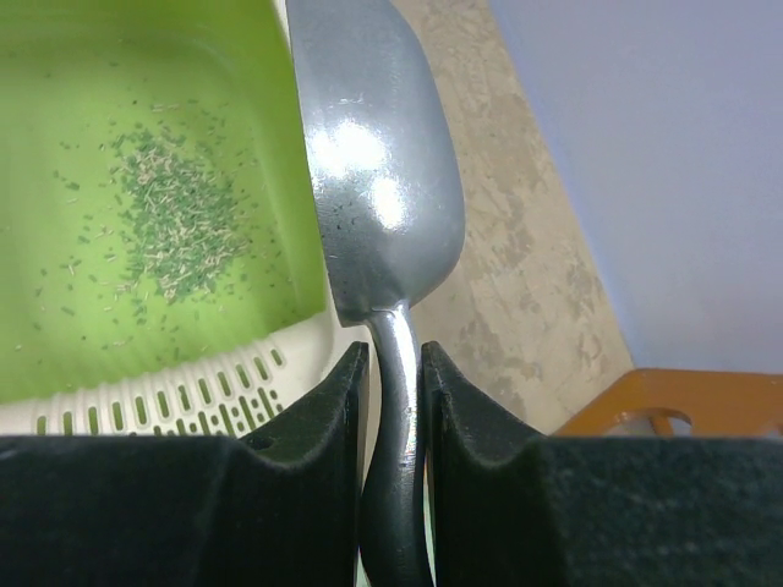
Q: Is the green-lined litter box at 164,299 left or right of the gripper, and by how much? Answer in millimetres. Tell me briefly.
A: Something like 178 millimeters left.
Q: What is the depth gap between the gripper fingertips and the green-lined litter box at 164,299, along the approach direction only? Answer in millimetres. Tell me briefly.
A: Approximately 148 millimeters.
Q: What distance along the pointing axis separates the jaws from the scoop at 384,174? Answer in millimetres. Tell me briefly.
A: Around 13 millimeters to go.
